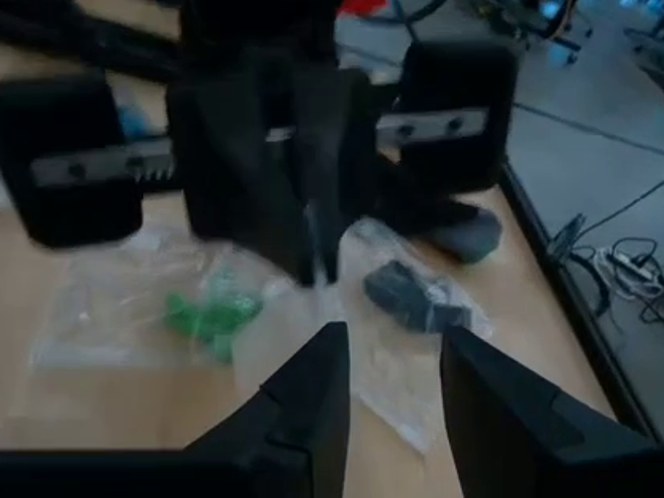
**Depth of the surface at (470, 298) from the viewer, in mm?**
Approximately 495 millimeters.

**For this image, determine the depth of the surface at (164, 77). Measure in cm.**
Approximately 53.9 centimeters.

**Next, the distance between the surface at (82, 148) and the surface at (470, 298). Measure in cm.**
Approximately 39.3 centimeters.

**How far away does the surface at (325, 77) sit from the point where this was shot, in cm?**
Approximately 17.8 centimeters.

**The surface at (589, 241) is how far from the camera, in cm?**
Approximately 216.7 centimeters.

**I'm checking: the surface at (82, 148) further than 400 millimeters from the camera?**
No.

